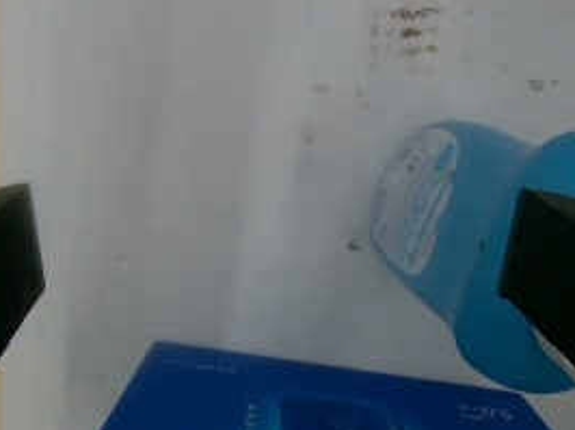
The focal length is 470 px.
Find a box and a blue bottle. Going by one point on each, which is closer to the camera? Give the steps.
Box: pixel (204, 394), depth ≈ 27.1 cm
Blue bottle: pixel (463, 167), depth ≈ 18.8 cm
Depths: 18.8 < 27.1
Answer: blue bottle
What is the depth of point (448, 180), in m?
0.19
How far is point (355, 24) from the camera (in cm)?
28.3
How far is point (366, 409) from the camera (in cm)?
27.1
